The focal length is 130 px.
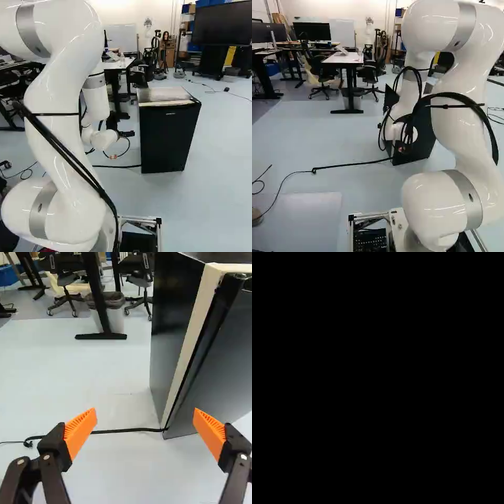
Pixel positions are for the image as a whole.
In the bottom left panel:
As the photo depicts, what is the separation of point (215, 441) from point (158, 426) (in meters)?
0.74

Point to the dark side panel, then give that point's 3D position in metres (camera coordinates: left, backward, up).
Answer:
[175,314], at (-0.135, -0.332, 0.173)

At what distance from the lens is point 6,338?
175.1 centimetres

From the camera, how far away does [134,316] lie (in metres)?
1.79

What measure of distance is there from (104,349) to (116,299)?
49.4 centimetres

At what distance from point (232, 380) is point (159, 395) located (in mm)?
416

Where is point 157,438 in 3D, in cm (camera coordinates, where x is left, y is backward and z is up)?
(-19.9, -75.2, -38.1)

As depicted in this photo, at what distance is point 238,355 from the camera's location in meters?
0.23

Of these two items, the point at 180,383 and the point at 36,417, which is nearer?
the point at 180,383

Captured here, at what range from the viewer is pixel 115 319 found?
137.3 centimetres

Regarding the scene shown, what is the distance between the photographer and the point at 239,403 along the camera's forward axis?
445 millimetres

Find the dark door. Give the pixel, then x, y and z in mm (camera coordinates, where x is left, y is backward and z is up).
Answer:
[251, 347], at (-253, -218, 63)

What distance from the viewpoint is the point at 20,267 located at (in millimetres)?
3264

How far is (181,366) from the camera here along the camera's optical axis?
1.131ft

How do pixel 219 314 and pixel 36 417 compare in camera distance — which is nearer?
pixel 219 314

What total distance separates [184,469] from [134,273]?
1.89 metres

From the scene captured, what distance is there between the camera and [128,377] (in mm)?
1103

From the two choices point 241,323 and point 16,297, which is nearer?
point 241,323

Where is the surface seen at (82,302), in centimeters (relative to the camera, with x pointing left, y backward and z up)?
(70.6, -224.7, 124.1)
